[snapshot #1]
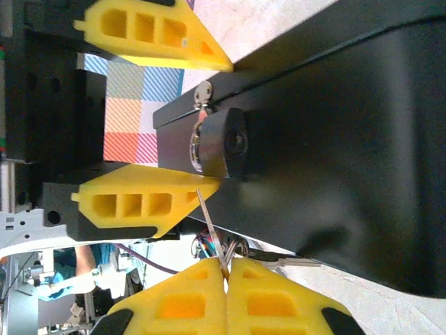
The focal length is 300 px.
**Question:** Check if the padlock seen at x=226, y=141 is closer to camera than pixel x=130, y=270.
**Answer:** Yes

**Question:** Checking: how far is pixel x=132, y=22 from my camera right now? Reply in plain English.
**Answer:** Maybe 11.6 centimeters.

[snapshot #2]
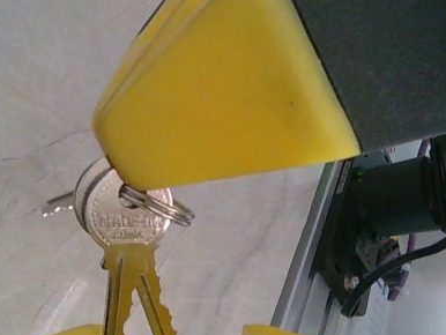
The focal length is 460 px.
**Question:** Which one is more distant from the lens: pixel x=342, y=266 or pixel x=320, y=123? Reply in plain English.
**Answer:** It would be pixel x=342, y=266.

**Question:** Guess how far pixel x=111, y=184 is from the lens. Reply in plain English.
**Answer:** About 8.4 centimeters.

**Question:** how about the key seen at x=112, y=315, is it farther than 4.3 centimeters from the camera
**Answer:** Yes

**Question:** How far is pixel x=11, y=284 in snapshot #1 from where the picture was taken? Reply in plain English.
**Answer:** Looks like 88.2 centimeters.

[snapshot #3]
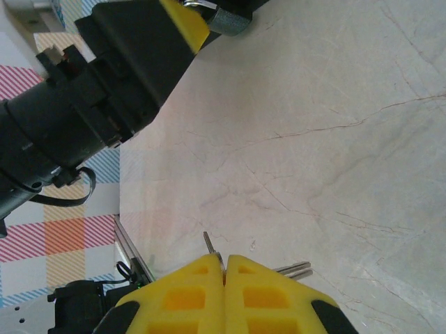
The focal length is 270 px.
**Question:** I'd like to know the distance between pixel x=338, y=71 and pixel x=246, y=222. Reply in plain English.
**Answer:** Roughly 13.3 centimeters in a straight line.

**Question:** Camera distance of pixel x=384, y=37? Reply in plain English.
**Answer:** That's 12.8 centimeters.

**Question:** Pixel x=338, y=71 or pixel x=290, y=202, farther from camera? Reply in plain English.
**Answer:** Farther: pixel x=290, y=202

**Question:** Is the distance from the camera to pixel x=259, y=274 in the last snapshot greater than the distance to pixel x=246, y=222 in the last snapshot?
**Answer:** No

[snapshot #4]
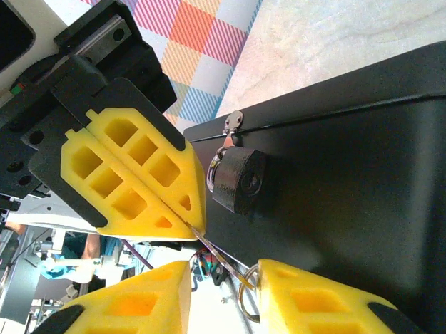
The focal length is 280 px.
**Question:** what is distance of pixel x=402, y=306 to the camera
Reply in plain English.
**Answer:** Depth: 7.1 centimeters.

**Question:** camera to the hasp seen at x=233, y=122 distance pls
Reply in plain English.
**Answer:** About 17.1 centimeters from the camera.

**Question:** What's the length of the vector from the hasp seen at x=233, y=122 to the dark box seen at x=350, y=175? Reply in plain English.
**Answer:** Somewhere around 9.2 centimeters.

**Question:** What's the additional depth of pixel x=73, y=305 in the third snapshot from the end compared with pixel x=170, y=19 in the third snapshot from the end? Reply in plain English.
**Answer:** Pixel x=73, y=305 in the third snapshot from the end is farther by 10.5 centimeters.

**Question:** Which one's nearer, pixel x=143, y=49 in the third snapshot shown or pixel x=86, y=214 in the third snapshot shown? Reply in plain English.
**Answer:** Pixel x=143, y=49 in the third snapshot shown, it seems.

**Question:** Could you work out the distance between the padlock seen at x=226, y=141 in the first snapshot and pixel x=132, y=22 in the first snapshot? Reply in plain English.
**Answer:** It's about 6.0 centimeters.

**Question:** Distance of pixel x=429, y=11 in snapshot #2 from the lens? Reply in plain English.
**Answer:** Somewhere near 7.8 centimeters.

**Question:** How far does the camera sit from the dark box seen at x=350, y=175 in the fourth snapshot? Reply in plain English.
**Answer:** Close to 9.1 centimeters.

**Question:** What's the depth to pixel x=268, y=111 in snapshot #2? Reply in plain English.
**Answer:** Estimated at 7.0 centimeters.

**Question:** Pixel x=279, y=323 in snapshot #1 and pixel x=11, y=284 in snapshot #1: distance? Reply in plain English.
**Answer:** They're about 108.8 centimeters apart.

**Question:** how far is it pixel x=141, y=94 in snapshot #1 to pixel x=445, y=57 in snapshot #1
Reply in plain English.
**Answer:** Somewhere around 72.4 centimeters.

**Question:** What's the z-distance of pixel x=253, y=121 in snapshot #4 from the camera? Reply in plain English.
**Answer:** 15.3 centimeters or so.

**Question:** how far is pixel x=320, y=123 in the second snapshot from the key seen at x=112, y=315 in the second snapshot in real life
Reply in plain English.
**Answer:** ~5.3 centimeters

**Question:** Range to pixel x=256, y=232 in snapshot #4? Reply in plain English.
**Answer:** The camera is 13.2 centimeters from pixel x=256, y=232 in snapshot #4.

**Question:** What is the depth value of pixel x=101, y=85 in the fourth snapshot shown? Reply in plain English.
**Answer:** It's roughly 11.2 centimeters from the lens.

